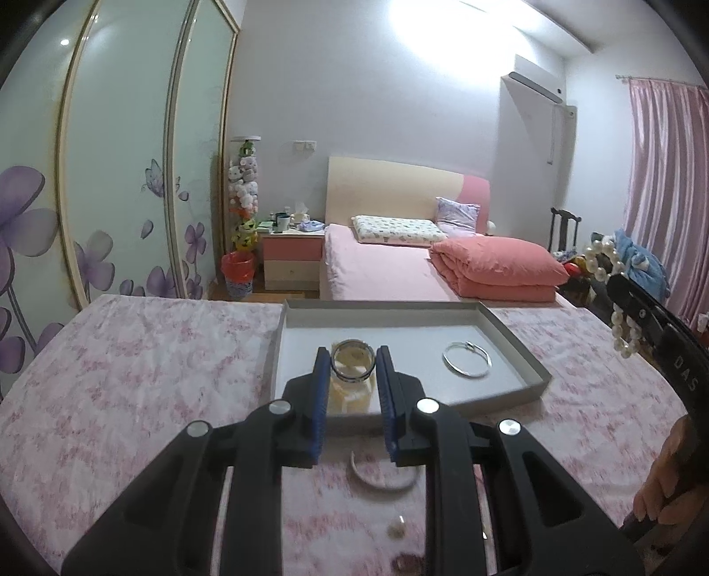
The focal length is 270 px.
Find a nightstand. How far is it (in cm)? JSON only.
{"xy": [294, 253], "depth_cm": 191.5}
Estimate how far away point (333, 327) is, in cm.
38.7
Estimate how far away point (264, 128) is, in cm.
179.2
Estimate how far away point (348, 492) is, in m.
0.172
